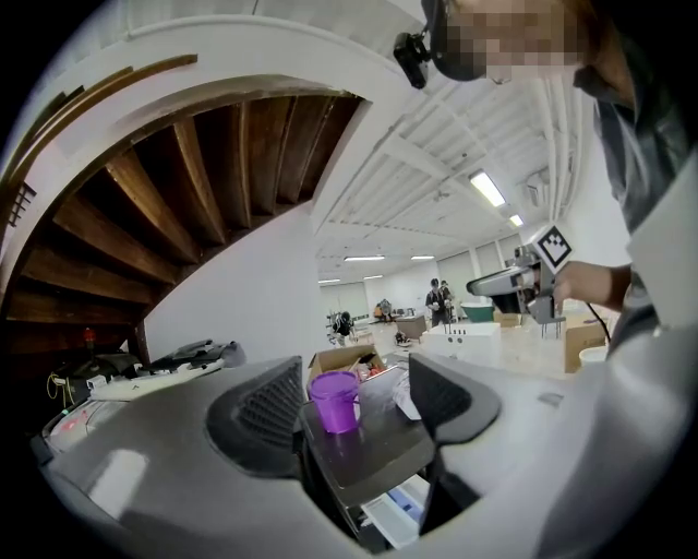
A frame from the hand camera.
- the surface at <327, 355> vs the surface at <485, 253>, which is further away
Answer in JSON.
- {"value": "surface at <485, 253>"}
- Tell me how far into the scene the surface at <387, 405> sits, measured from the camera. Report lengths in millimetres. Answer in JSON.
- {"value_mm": 537}
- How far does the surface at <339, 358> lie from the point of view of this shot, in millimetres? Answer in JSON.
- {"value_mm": 1215}
